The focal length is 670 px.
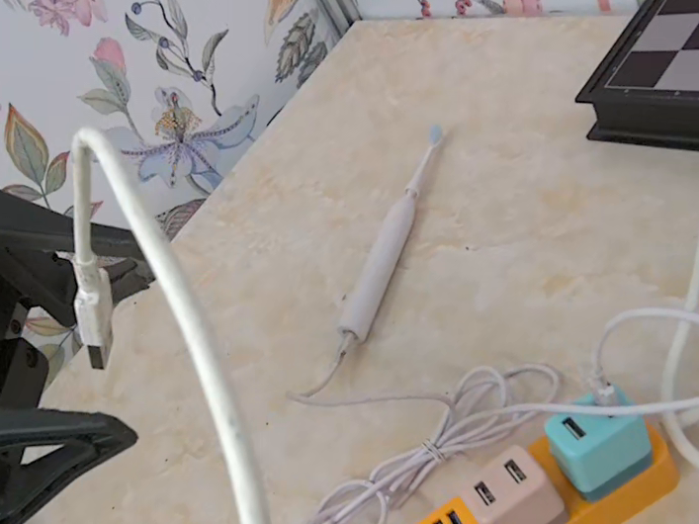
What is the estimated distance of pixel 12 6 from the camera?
69.6 cm

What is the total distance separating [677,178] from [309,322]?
11.66 inches

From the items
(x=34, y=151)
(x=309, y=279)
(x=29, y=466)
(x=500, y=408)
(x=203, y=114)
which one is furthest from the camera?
(x=203, y=114)

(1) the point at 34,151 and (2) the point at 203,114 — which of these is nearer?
(1) the point at 34,151

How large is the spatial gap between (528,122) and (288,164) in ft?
0.91

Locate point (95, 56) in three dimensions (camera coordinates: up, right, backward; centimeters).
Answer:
(21.9, -29.9, -76.4)

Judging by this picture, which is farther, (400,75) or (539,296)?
(400,75)

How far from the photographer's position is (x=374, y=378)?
0.52 m

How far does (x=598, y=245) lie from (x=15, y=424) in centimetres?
42.0

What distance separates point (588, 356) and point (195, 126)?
1.938 ft

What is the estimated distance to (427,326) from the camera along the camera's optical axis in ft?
1.72

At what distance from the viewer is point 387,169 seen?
0.68 meters

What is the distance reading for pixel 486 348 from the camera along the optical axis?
48.5cm

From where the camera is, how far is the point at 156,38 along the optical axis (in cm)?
80.5

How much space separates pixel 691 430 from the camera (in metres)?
0.39

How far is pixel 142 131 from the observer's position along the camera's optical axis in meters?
0.82

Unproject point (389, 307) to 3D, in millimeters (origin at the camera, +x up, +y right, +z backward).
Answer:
(-38, 28, -560)
